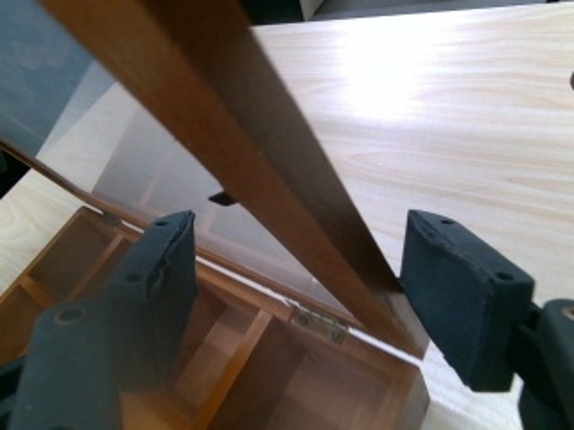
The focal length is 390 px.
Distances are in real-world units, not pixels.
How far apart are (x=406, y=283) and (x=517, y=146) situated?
187 millimetres

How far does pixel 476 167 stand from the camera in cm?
24.4

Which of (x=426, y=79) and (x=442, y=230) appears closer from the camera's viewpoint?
(x=442, y=230)

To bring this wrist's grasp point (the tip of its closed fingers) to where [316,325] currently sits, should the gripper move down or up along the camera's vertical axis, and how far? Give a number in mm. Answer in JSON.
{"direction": "down", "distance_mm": 41}

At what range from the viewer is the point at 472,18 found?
0.329m

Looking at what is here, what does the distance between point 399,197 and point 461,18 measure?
0.192 m

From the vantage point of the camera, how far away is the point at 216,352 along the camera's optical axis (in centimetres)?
23.1

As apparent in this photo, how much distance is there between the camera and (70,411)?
4.7 centimetres

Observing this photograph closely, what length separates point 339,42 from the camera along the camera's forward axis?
0.384 meters

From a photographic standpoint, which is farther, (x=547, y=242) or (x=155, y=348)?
(x=547, y=242)

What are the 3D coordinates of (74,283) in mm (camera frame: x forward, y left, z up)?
(280, 158, -51)

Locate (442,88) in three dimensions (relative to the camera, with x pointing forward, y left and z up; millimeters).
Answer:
(294, -114, 94)

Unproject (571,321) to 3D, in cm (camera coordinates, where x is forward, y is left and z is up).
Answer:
(6.5, -4.6, -1.7)

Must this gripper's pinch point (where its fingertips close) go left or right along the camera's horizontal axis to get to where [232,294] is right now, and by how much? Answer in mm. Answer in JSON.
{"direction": "left", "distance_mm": 29}

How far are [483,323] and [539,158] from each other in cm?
20.1

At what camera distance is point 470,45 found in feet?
1.019

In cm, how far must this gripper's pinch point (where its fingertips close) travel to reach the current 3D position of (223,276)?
9.3

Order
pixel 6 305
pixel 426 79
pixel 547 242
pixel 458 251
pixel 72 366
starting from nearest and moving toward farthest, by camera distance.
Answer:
pixel 72 366
pixel 458 251
pixel 547 242
pixel 6 305
pixel 426 79

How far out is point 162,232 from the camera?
0.291 feet

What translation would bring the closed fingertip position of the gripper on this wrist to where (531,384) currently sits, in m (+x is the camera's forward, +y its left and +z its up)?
(-0.045, -0.039, -0.022)

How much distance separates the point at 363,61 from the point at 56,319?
34.3 centimetres

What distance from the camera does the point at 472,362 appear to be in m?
0.075

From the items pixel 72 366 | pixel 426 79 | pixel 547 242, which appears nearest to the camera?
pixel 72 366

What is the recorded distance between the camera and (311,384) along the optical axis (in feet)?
0.655

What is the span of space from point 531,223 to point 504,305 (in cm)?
16.7

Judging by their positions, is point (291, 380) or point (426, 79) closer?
point (291, 380)

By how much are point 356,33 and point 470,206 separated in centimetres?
23.4
